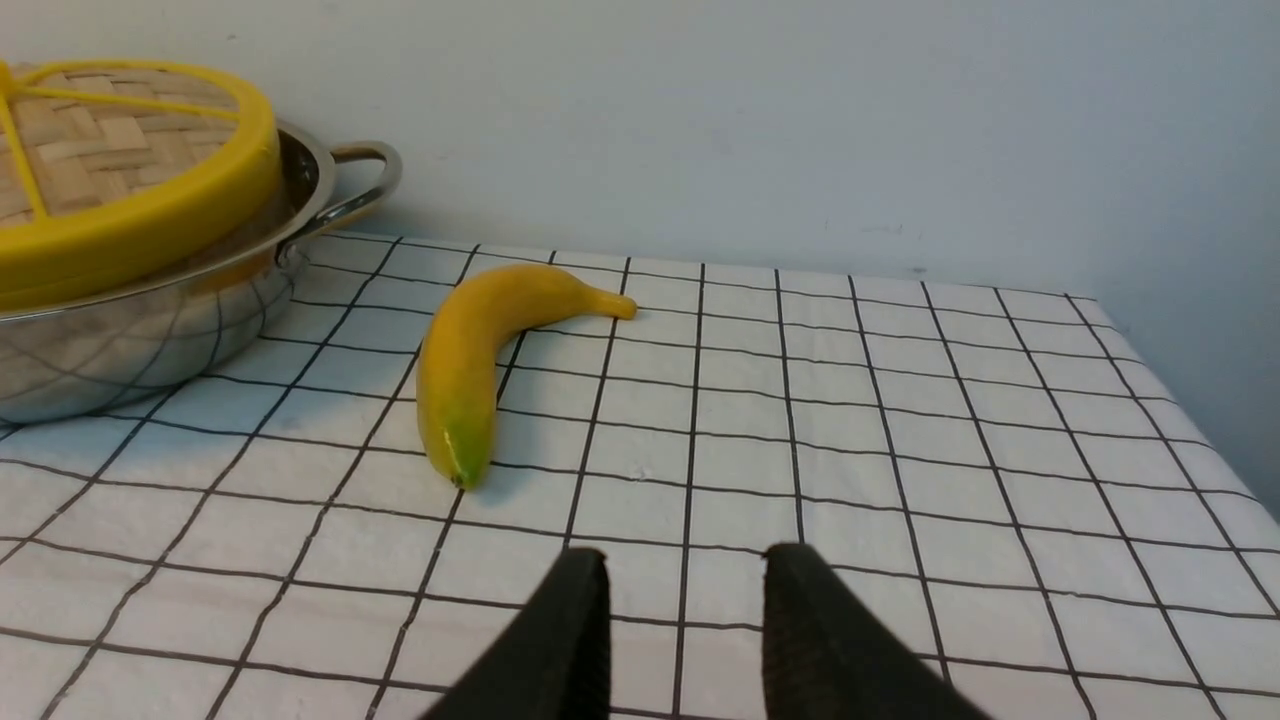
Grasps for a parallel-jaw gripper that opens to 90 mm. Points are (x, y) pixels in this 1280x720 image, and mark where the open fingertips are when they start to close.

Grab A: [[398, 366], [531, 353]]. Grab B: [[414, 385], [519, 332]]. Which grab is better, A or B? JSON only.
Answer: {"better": "A", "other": "too_narrow"}

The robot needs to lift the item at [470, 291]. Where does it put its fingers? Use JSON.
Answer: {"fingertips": [[411, 337], [531, 378]]}

